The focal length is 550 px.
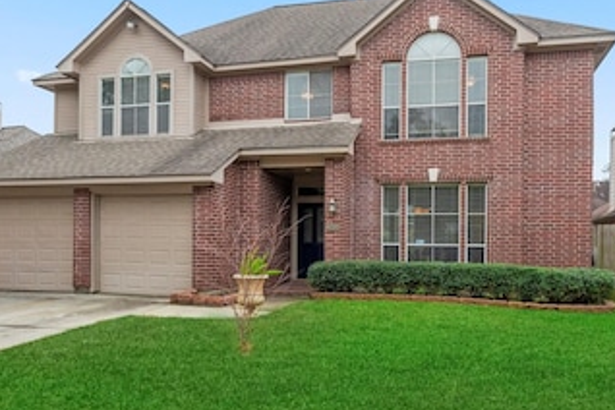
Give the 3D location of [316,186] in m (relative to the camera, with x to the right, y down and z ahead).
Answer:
(0.27, -0.46, 15.00)

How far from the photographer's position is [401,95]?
1331 cm

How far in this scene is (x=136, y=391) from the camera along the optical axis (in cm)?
539

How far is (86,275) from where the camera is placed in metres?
13.4

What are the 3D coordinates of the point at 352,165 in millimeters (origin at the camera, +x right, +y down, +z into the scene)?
(1120, -919, 13296)

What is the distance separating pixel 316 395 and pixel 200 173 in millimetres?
7713

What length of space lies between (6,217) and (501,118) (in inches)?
486

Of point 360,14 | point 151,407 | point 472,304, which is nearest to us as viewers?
point 151,407

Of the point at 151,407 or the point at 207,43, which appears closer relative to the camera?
the point at 151,407

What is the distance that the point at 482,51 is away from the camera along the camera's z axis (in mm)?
12739

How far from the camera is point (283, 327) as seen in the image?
838 cm

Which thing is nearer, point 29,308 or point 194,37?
point 29,308

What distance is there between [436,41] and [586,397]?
10005 mm

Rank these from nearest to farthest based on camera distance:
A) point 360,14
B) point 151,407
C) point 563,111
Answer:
point 151,407 → point 563,111 → point 360,14

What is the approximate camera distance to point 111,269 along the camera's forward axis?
1353 cm

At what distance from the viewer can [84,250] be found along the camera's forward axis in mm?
13443

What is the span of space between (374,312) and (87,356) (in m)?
4.77

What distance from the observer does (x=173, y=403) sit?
5041 mm

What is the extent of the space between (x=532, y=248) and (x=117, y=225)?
384 inches

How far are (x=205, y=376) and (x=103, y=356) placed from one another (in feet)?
5.49

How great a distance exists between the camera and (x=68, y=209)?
45.6ft

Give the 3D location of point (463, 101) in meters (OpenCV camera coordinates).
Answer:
(3.65, -2.38, 12.87)

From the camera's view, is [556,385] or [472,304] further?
[472,304]
